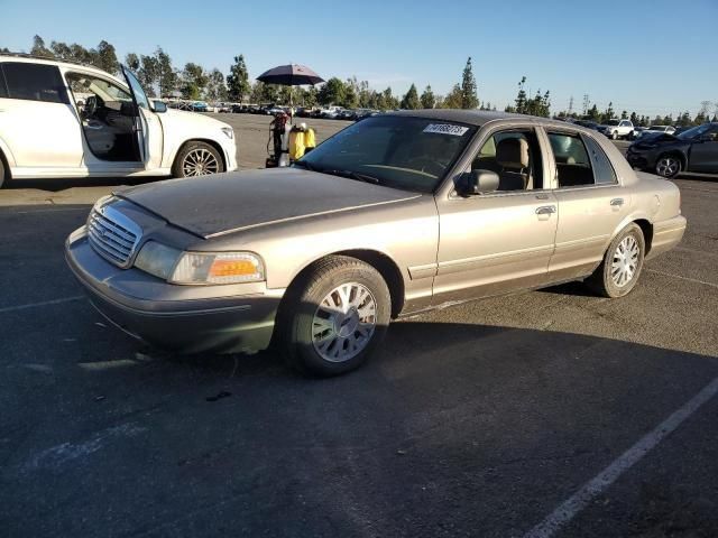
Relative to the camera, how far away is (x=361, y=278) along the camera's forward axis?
3.26 m

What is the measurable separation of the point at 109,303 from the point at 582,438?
251 centimetres

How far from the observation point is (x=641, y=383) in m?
3.57

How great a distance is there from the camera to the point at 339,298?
3244 millimetres

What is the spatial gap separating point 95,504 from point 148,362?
1194 millimetres

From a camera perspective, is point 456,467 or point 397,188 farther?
point 397,188

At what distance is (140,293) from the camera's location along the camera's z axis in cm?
283

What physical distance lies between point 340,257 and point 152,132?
6.04 m

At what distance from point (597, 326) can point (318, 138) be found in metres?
22.8

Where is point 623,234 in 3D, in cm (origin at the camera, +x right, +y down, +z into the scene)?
(228, -30, 497)

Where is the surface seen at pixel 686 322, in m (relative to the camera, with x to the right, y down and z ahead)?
(2.66, 0.43, 4.69)

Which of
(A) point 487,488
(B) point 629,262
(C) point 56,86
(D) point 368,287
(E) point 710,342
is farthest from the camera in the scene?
(C) point 56,86

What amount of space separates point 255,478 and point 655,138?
55.8ft

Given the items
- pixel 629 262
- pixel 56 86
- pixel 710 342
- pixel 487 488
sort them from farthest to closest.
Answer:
pixel 56 86 → pixel 629 262 → pixel 710 342 → pixel 487 488

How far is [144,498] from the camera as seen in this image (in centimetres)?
228

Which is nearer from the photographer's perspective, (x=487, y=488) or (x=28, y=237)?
(x=487, y=488)

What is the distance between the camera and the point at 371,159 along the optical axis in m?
4.18

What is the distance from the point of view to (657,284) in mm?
5734

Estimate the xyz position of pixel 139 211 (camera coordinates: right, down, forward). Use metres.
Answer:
(-1.25, -0.33, 3.27)

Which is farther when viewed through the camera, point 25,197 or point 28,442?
point 25,197

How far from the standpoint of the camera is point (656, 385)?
11.7ft

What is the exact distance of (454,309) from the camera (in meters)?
4.60

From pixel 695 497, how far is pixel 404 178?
2.38 m
